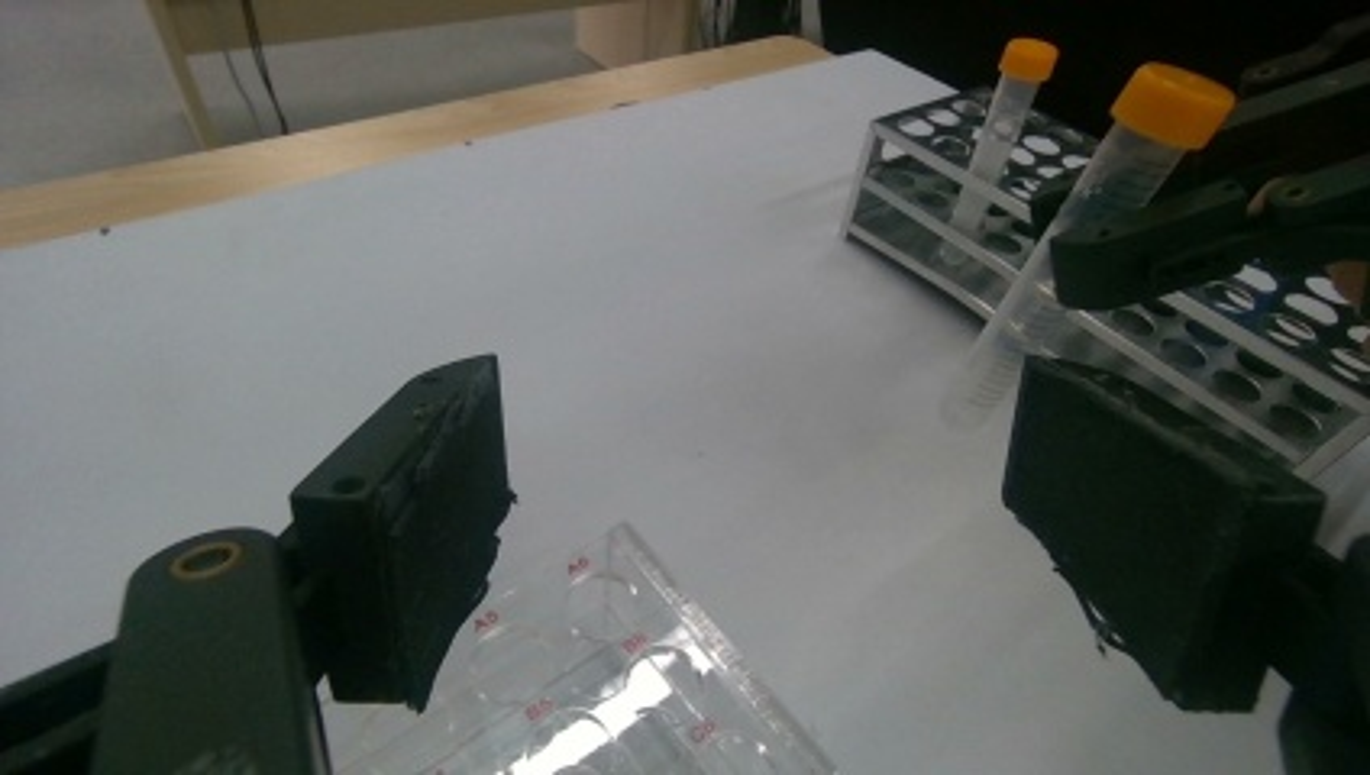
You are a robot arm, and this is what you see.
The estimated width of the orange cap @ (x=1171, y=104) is 21 millimeters.
